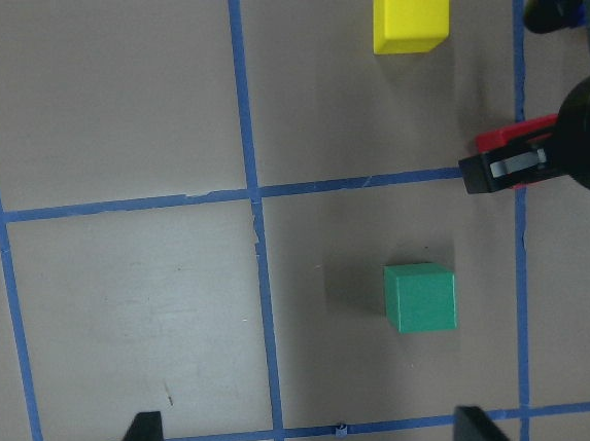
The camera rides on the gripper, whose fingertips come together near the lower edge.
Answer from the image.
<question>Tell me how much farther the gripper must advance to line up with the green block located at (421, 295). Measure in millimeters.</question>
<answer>240 mm</answer>
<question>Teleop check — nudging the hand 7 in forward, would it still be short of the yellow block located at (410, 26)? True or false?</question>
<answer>true</answer>
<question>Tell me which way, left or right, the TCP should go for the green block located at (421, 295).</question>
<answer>right</answer>
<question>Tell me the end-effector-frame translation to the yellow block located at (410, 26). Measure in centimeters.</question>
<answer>9.6 cm to the right, 20.4 cm up, 23.2 cm forward</answer>
